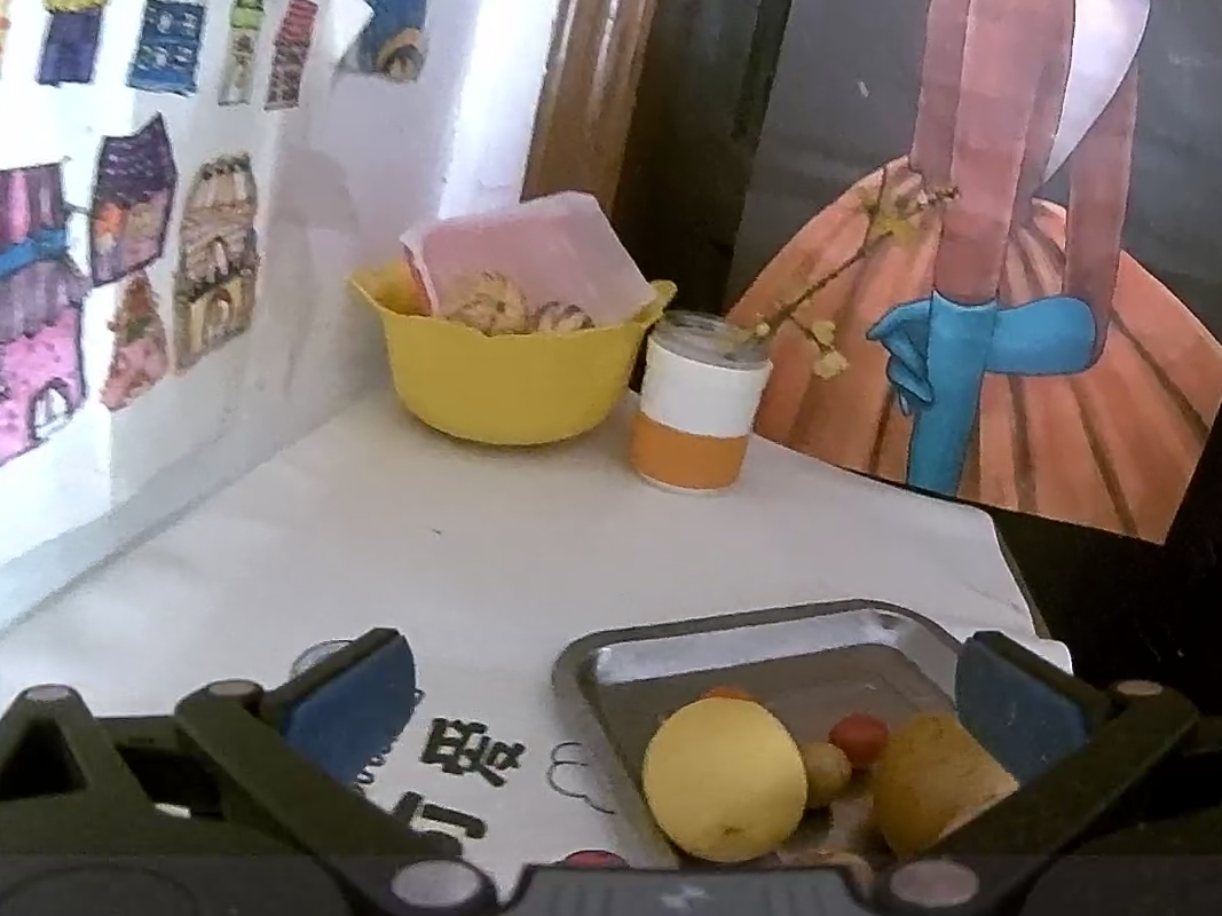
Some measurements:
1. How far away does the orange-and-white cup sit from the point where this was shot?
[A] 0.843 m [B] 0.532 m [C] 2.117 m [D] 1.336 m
[B] 0.532 m
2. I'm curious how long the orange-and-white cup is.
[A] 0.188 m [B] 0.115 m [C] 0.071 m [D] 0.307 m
[B] 0.115 m
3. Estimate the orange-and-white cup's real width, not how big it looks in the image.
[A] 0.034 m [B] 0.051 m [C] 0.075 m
[C] 0.075 m
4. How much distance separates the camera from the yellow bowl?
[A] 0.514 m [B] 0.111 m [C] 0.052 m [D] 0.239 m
[A] 0.514 m
